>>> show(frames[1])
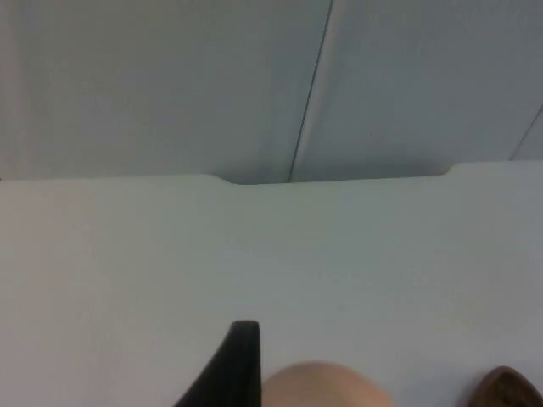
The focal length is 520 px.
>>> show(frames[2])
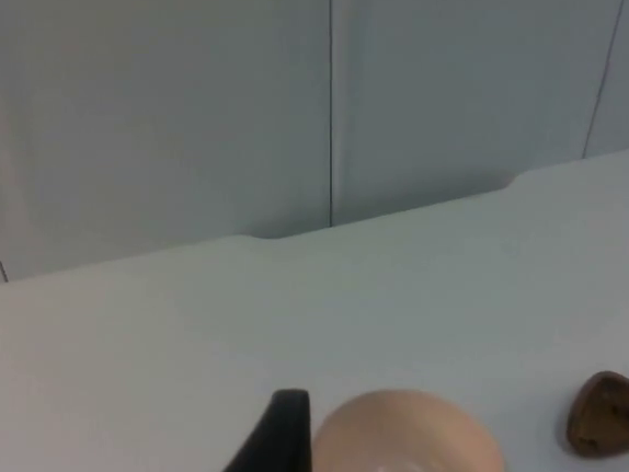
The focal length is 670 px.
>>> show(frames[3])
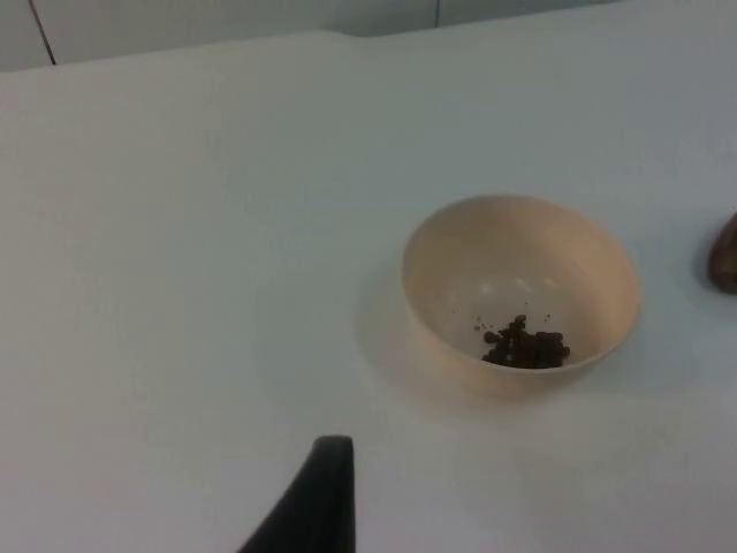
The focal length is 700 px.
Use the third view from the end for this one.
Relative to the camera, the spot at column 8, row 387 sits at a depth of 18.8 inches.
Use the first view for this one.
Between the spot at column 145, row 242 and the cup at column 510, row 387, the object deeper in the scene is the spot at column 145, row 242.
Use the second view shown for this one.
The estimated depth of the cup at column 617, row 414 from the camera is 23.2 inches.
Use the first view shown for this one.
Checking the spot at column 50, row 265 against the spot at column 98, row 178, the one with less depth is the spot at column 50, row 265.
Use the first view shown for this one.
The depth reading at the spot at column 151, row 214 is 26.3 inches.
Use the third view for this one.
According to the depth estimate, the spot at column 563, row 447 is 16.9 inches from the camera.
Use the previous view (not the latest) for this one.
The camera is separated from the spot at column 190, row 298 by 29.4 inches.
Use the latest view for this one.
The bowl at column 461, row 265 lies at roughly 19.4 inches from the camera.
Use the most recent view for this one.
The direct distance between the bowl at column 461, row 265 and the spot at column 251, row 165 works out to 8.4 inches.
